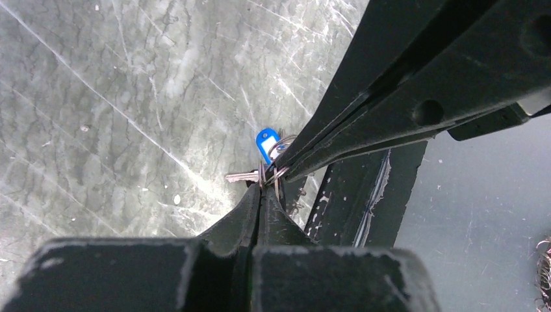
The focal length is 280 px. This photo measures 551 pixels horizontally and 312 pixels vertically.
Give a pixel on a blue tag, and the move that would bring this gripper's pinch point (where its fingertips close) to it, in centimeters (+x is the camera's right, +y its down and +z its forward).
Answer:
(266, 142), offset (-0.2, -3.3, 12.3)

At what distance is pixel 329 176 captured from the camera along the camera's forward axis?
306 mm

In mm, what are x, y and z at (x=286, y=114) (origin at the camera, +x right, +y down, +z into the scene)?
(12, -45, 287)

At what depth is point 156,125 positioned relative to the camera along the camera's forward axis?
246mm

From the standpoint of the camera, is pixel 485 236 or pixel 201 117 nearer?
pixel 201 117

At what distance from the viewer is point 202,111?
0.26 m

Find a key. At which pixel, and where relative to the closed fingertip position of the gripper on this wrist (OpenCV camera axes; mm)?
[238,176], offset (-29, 1, 122)

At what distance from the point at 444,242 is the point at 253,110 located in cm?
30.8

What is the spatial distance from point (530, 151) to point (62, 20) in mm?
600

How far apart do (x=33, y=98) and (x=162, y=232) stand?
0.15 metres

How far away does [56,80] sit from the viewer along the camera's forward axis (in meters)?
0.22

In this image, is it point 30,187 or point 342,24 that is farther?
point 342,24

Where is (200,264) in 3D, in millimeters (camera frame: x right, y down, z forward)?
(-10, 14, 37)

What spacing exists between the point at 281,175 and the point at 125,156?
0.535ft

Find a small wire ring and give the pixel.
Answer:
[278, 175]

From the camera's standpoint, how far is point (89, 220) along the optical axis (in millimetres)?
232

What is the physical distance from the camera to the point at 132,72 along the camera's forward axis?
237mm

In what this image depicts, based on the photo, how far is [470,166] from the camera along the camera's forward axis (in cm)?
37.7

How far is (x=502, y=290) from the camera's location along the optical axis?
41.5 cm

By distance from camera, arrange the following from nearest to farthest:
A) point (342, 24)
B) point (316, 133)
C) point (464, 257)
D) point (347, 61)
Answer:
point (347, 61)
point (316, 133)
point (342, 24)
point (464, 257)
